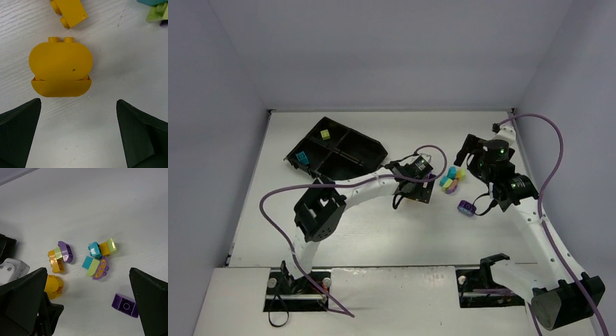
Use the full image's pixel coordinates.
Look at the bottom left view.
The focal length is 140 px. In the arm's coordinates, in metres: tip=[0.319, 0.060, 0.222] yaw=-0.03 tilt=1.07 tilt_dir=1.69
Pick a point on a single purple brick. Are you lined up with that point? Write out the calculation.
Single purple brick: at (125, 305)
Spot straight below the gripper: (111, 275)
Gap right in the picture ≈ 0.034 m
Gap up in the picture ≈ -0.067 m
Picture right, in the arm's axes = (cos(yaw), sin(yaw)) = (cos(-0.03), sin(-0.03)) = (1.000, -0.030)
Picture up, in the arm's axes = (-sin(yaw), cos(yaw)) = (0.030, 1.000)
Move = gap right × picture right + gap up × picture up = 0.034 × (1.000, -0.030) + (-0.067) × (0.030, 1.000) = (0.032, -0.068) m
Target = tip + move = (0.319, 0.060) + (0.032, -0.068) = (0.351, -0.008) m
Length of the move = √(0.032² + (-0.068)²) = 0.075 m
Lined up (within 0.02 m)? 0.075 ≥ 0.02, so no
